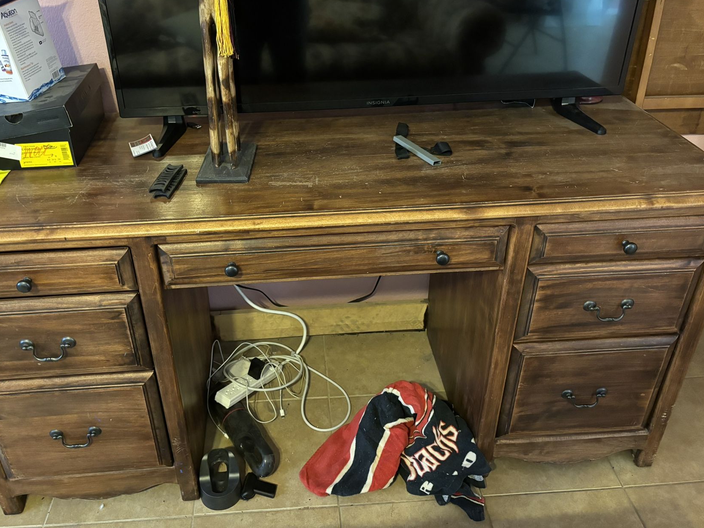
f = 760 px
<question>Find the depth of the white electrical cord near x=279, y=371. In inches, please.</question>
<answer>74.4in</answer>
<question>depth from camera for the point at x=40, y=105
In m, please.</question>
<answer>1.413m</answer>
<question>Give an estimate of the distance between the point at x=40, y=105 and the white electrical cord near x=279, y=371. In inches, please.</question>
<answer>34.0in</answer>
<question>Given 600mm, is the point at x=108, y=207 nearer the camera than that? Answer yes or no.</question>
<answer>No</answer>
